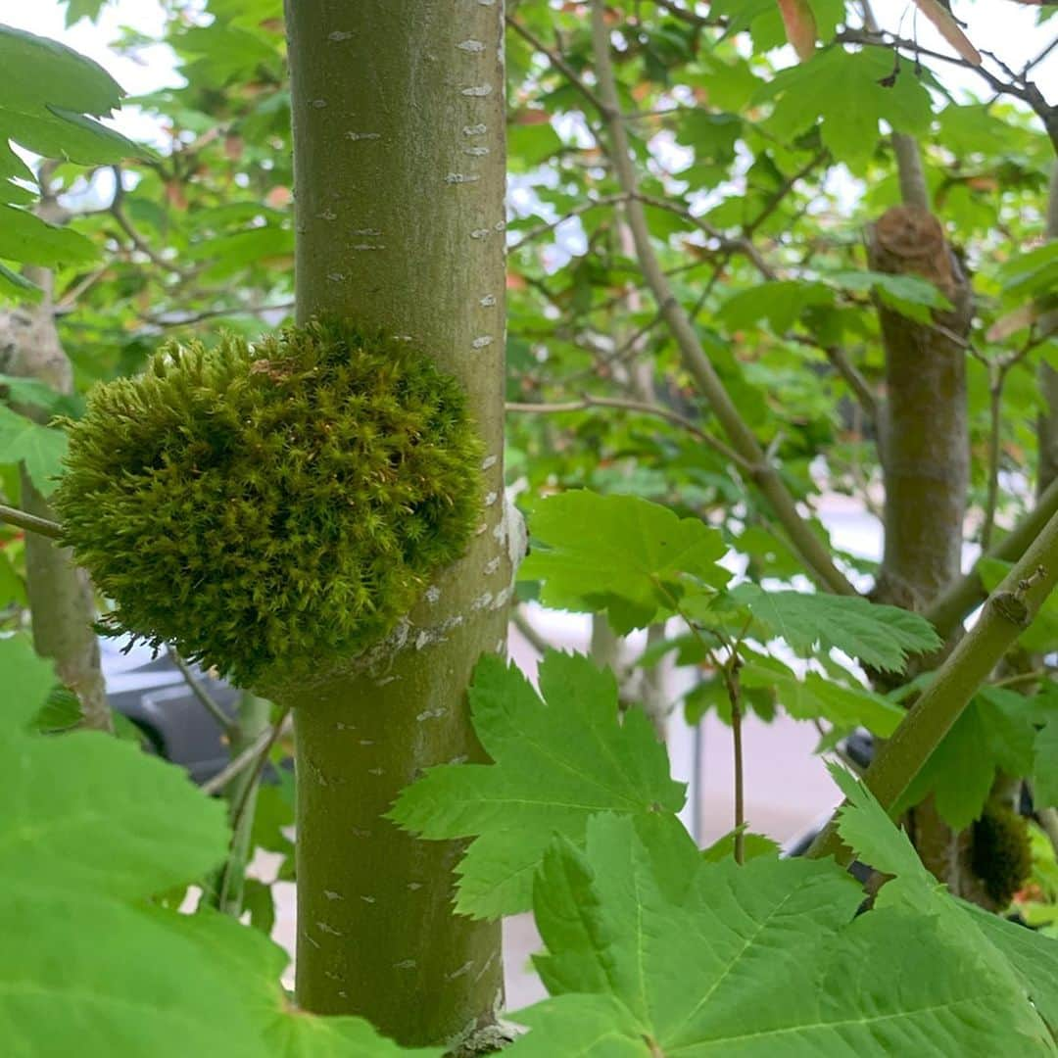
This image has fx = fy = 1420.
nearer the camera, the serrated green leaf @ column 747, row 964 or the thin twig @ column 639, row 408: serrated green leaf
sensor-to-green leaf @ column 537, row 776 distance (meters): 0.31
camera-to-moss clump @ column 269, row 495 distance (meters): 0.29
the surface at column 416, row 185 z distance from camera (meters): 0.30
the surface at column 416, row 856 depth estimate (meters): 0.31
